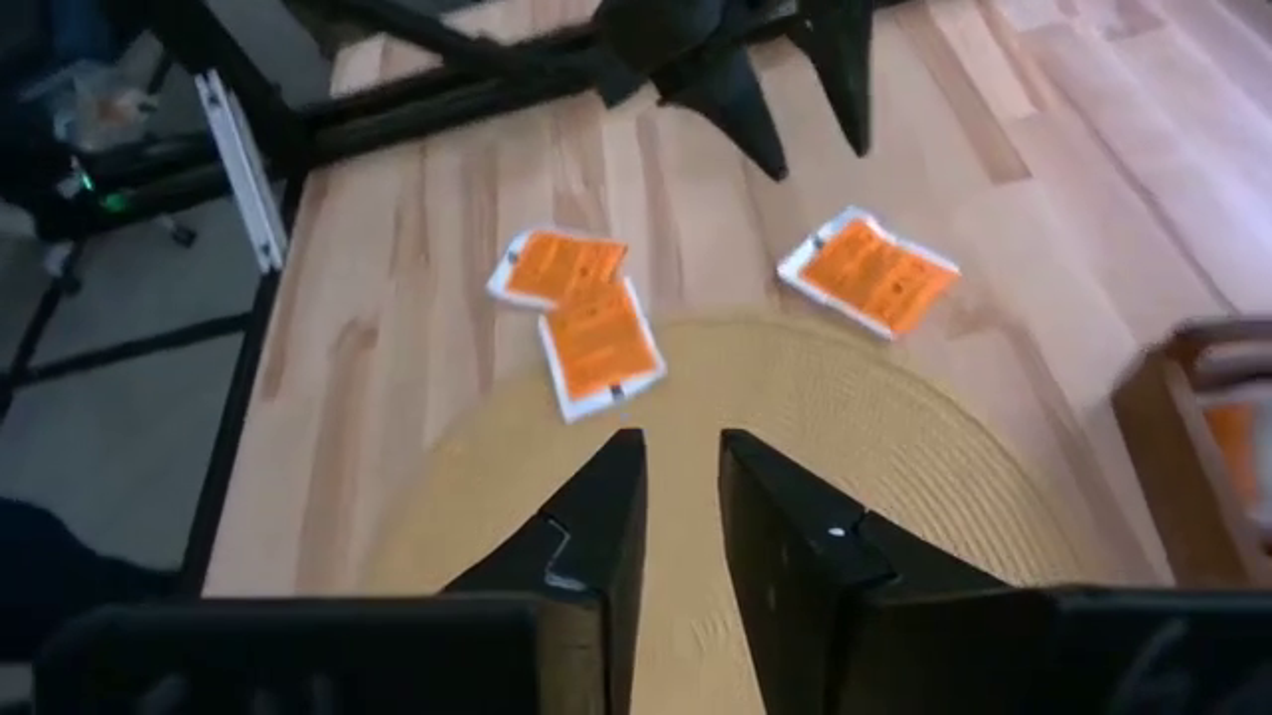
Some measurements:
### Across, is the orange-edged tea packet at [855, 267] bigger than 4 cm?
Yes

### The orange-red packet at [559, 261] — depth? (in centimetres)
~44.7 cm

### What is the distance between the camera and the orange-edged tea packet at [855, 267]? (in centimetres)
~38.7 cm

